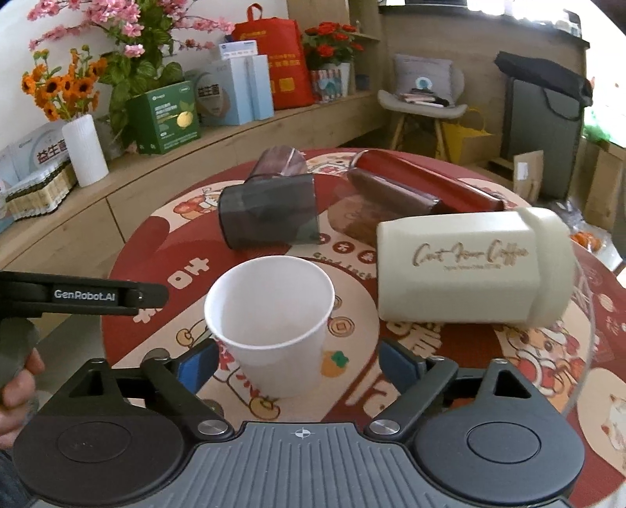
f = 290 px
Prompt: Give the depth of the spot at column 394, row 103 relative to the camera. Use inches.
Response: Its depth is about 46 in.

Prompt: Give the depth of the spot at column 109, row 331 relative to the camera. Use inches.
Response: Its depth is about 8 in.

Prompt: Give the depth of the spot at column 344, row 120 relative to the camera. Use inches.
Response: Its depth is about 50 in.

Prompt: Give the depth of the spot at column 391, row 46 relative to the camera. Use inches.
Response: Its depth is about 54 in.

